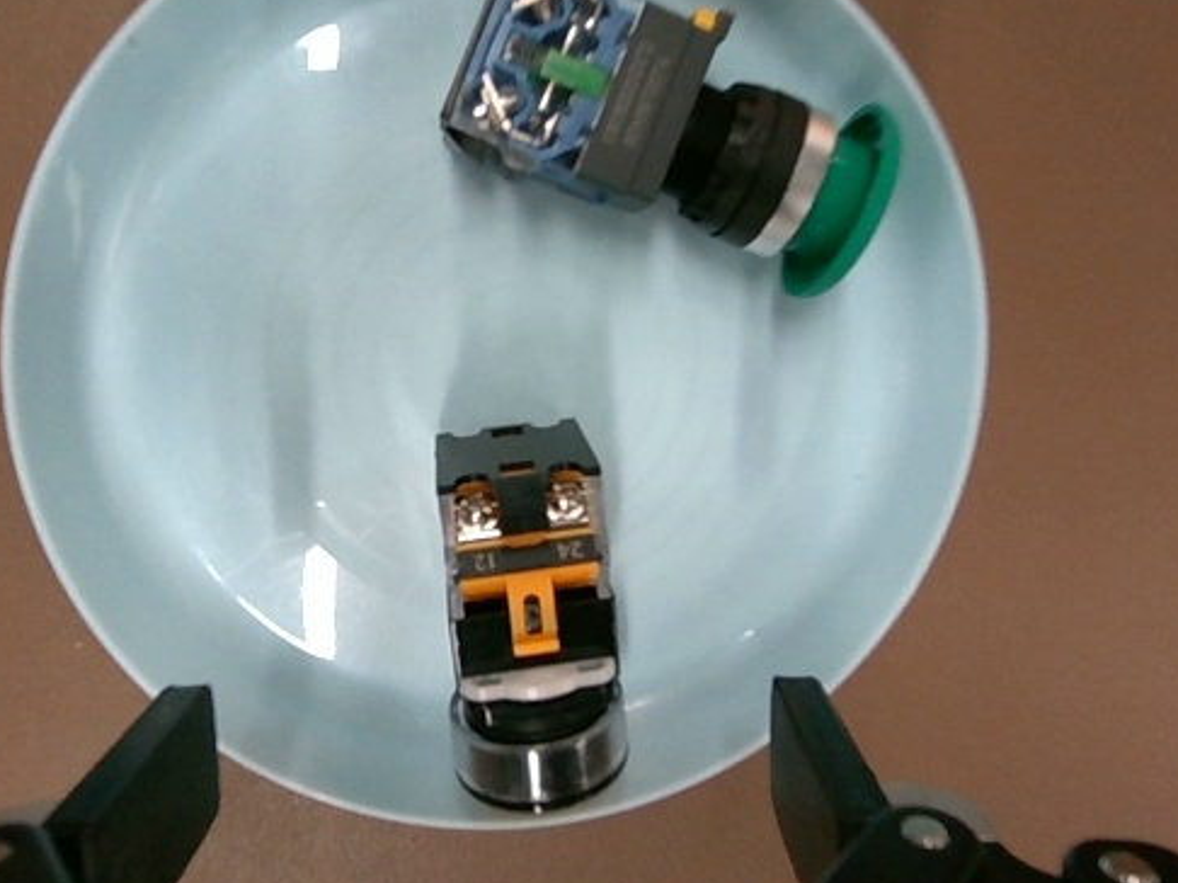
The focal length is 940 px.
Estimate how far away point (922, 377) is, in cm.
19.7
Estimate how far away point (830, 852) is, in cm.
11.5
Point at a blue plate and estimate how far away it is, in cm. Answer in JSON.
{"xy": [161, 360], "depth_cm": 18.2}
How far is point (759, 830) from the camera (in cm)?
22.1
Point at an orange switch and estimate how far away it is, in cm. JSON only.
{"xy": [529, 636], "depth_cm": 16.4}
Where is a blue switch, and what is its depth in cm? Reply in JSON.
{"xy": [662, 115], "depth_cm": 16.1}
